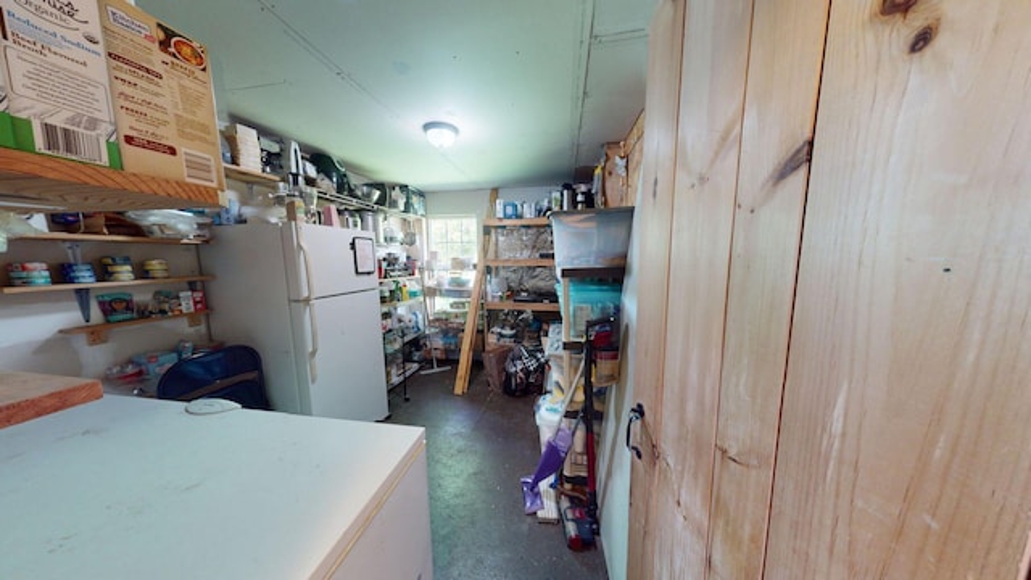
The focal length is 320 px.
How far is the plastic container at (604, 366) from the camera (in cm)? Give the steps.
Edge pixels: (606, 350), (606, 386)
Actual size ≈ 14.8 cm
Size in pixels = 386 - 350 = 36 px
Distance from the camera = focal length × actual size / size in pixels = 320 × 14.8 / 36 = 131.6 cm
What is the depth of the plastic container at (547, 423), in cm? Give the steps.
Edge pixels: (544, 394), (541, 453)
Actual size ≈ 34.3 cm
Size in pixels = √((544 - 541)² + (453 - 394)²) = 59 px
Distance from the camera = focal length × actual size / size in pixels = 320 × 34.3 / 59 = 186.0 cm
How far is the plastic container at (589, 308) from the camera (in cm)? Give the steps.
Edge pixels: (557, 294), (621, 294)
Actual size ≈ 29.7 cm
Size in pixels = 621 - 557 = 64 px
Distance from the camera = focal length × actual size / size in pixels = 320 × 29.7 / 64 = 148.5 cm
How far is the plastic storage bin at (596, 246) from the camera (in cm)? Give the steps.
Edge pixels: (552, 241), (629, 241)
Actual size ≈ 34.2 cm
Size in pixels = 629 - 552 = 77 px
Distance from the camera = focal length × actual size / size in pixels = 320 × 34.2 / 77 = 142.1 cm
